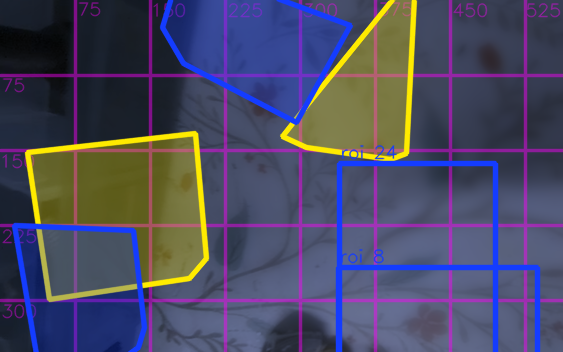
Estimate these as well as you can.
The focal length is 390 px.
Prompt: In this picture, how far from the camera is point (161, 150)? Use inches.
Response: 7.0 inches or so.

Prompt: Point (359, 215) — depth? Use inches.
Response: About 6.0 inches from the camera.

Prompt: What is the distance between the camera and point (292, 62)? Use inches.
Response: It's 6.1 inches away.

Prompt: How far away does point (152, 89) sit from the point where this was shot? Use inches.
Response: 6.3 inches.

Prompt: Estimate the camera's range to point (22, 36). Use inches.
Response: Approximately 6.5 inches.

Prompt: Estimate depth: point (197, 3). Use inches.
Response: Roughly 6.6 inches from the viewpoint.

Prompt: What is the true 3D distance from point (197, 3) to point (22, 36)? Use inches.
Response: Around 2.4 inches.

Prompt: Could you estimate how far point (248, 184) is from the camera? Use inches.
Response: The camera is 6.8 inches from point (248, 184).

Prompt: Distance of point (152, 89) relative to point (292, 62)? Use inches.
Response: I get 2.0 inches.

